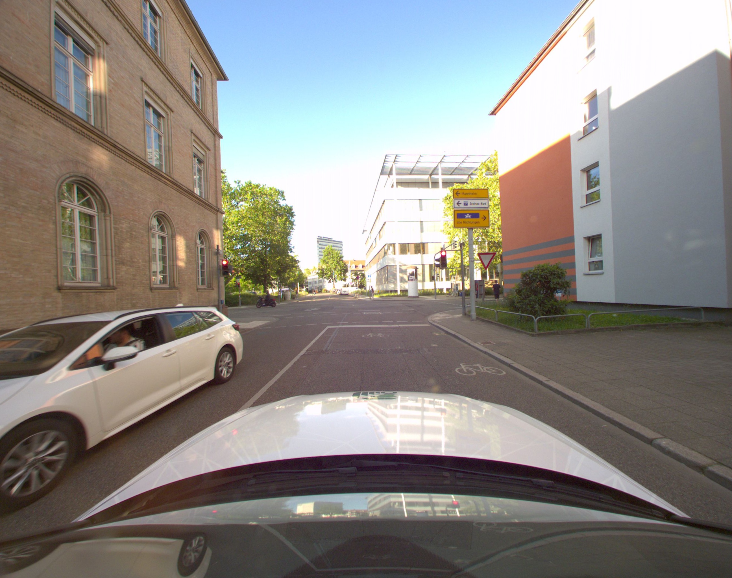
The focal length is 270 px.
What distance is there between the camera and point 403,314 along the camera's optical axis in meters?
15.6

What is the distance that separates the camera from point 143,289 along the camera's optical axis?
8987 millimetres

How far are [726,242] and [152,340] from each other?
13012mm

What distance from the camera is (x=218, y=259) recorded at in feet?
45.6

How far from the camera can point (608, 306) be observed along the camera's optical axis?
10541 mm

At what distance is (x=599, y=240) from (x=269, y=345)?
13.2 meters

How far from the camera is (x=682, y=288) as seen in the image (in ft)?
26.7

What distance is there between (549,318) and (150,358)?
9.70 meters

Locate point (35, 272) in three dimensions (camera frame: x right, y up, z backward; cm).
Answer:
(-719, 31, -586)

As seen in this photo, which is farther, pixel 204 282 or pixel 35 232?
pixel 204 282

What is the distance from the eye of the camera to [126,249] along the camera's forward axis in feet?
27.4

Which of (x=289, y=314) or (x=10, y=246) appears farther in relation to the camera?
(x=289, y=314)

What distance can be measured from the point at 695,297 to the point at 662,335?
8.94 feet

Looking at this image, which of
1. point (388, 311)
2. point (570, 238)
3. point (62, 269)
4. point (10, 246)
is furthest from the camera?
point (388, 311)

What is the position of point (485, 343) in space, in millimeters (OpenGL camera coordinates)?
(3048, -1470, -7326)

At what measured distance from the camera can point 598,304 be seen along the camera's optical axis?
11.0 metres

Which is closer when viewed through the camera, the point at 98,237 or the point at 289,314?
the point at 98,237

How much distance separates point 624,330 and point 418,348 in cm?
562

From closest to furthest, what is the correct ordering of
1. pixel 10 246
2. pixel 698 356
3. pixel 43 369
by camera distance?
pixel 43 369
pixel 698 356
pixel 10 246

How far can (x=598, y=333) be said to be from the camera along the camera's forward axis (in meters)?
7.28

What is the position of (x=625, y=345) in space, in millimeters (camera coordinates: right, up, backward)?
(5550, -1244, -5974)

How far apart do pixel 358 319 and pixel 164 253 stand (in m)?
8.57

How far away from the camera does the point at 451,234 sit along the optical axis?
1251 inches
